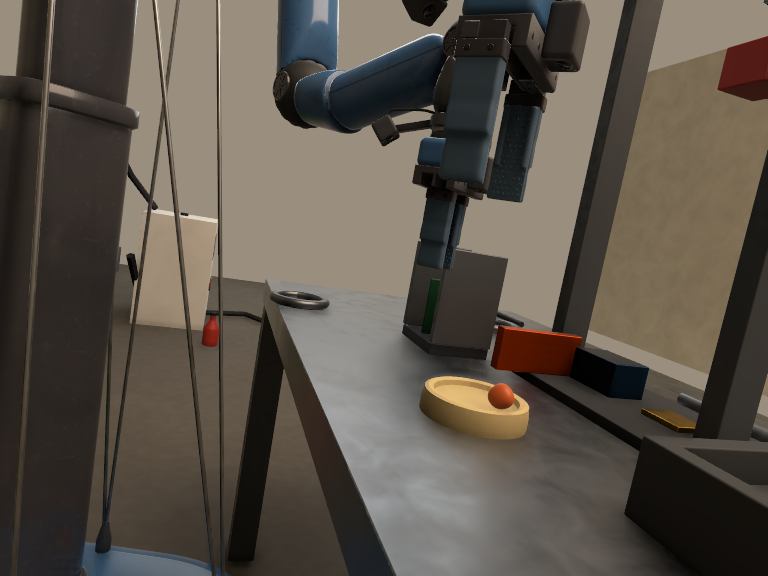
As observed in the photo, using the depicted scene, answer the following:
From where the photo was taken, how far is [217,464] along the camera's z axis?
193.1cm

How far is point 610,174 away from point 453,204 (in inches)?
15.99

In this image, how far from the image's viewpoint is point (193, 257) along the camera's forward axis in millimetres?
3641

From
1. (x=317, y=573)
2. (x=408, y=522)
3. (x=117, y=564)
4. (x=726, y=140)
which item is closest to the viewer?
(x=408, y=522)

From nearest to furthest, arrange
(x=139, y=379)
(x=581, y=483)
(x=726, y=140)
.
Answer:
(x=581, y=483) < (x=139, y=379) < (x=726, y=140)

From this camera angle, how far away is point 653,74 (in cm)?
693.5

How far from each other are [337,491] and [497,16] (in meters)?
0.38

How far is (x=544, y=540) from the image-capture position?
0.37 meters

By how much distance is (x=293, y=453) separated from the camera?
2124mm

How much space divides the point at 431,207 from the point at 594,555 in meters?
0.35

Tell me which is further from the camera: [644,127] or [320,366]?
[644,127]

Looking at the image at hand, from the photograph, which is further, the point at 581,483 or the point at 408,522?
the point at 581,483

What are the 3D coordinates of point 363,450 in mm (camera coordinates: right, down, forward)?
(-18, 144, 463)

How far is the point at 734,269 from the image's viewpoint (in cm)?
548.0

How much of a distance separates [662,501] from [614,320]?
23.736ft

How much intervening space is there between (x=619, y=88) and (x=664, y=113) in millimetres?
6955

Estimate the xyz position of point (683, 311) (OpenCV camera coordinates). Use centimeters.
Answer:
(345.2, 27.1, 600.7)

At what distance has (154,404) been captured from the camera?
92.75 inches

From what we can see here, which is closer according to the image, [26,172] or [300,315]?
[26,172]

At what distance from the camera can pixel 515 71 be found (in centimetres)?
37.7

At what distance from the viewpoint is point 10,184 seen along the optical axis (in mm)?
688

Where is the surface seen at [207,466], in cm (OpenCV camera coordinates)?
(-64.5, 65.2, 190.5)

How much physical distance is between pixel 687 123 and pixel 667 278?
189.2 cm
